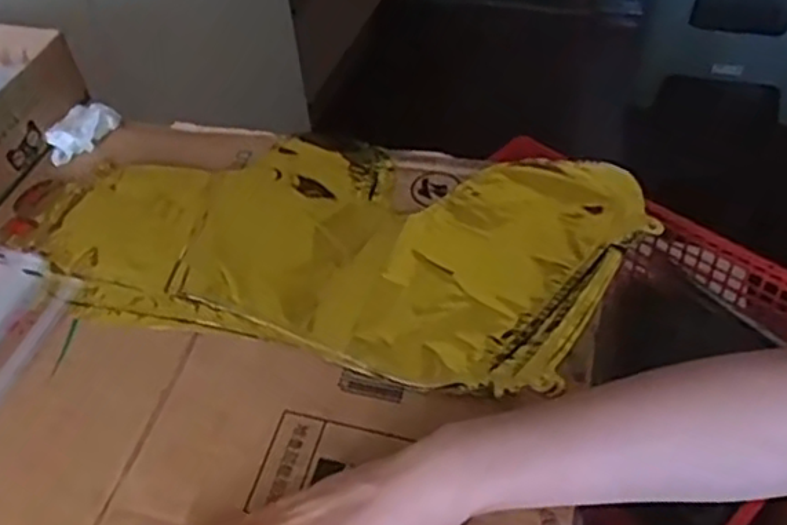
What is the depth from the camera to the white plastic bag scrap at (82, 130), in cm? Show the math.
Opposite edges: (50, 161), (112, 107)
True size across the view ~ 6.8 cm
Size in the image = sqrt((112 - 50)**2 + (161 - 107)**2) = 82 px
Focal length ~ 800 px
Distance = focal length * true size / size in the image = 800 * 6.8 / 82 = 66.3 cm
